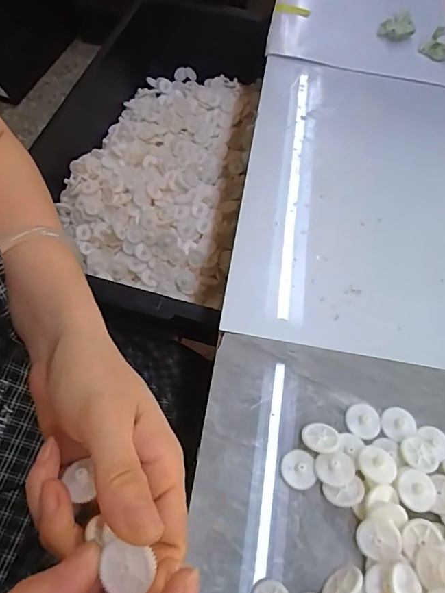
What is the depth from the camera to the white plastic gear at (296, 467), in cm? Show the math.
Edge pixels: (298, 449), (298, 490)
Real size across the view ≈ 2.4 cm
Size in pixels = 490 − 449 = 41 px
Focal length ≈ 440 px
Distance from the camera = focal length × real size ÷ size in pixels = 440 × 2.4 ÷ 41 = 25.8 cm
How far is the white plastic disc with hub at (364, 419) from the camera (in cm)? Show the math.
Edge pixels: (363, 403), (363, 439)
Real size across the view ≈ 2.2 cm
Size in pixels = 439 − 403 = 36 px
Distance from the camera = focal length × real size ÷ size in pixels = 440 × 2.2 ÷ 36 = 26.9 cm
